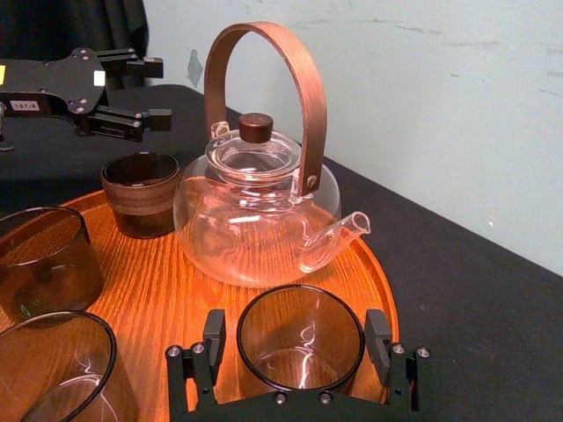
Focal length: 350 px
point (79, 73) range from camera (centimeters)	29.7
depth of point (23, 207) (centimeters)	36.9
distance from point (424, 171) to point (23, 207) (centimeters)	44.5
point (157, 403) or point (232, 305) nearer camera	point (157, 403)
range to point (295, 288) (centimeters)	19.3
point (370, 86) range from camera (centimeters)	41.6
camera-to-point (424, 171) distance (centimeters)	39.8
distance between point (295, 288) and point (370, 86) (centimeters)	31.4
